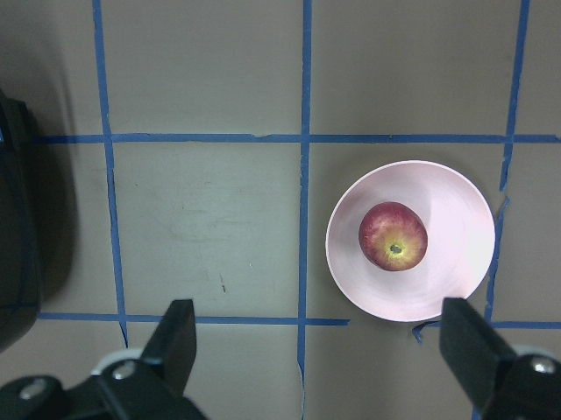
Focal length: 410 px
After spinning the image a full circle, would the apple lie left or right of centre?
right
Would turning the camera to the right make the apple drift toward the edge of the frame?
no
To centre the bowl at [450, 206], which direction would be counterproductive to pan, left or right?
left
If only the right half of the picture were kept, would the bowl at [450, 206] be cropped out?
no
